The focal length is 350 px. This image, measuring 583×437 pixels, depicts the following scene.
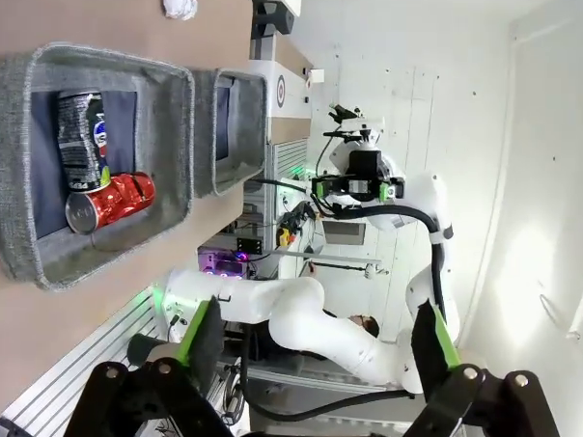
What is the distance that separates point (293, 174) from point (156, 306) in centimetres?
172.5

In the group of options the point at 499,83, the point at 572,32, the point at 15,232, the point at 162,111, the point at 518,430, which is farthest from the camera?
the point at 499,83

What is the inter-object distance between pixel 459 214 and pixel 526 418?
356.6cm

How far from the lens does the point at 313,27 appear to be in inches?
125.11

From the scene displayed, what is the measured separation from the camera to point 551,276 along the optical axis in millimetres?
2047

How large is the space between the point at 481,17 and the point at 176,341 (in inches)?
145.78

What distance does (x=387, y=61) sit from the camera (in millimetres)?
3087

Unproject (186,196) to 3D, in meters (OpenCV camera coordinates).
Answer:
(-0.154, -0.033, 0.500)

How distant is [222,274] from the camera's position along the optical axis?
2600mm

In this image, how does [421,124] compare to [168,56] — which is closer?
[168,56]

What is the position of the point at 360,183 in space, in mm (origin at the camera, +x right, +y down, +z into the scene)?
(114, -58, 572)

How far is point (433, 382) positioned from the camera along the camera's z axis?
4.27 inches

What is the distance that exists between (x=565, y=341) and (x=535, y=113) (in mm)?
1905

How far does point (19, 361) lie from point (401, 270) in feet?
11.869

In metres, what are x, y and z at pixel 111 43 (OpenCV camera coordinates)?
(-0.236, -0.228, 0.377)

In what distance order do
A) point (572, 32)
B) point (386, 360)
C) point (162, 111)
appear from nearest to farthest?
point (162, 111) → point (386, 360) → point (572, 32)

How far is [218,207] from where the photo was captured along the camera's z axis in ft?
2.675

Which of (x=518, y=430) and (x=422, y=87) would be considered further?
(x=422, y=87)

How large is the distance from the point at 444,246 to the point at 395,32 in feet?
10.139

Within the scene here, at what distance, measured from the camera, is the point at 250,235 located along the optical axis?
2.019m

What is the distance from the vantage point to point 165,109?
18.80 inches

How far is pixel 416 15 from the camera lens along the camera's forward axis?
9.506ft
